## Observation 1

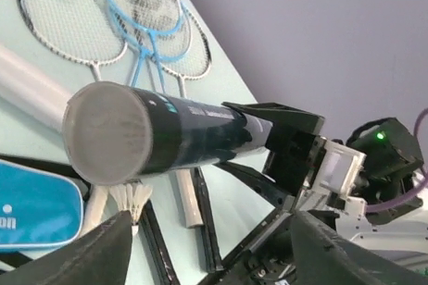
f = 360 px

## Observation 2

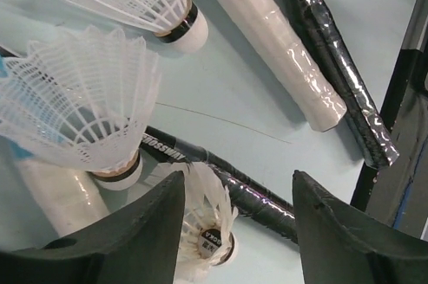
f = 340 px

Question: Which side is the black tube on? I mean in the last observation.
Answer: right

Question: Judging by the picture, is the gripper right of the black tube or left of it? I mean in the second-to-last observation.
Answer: right

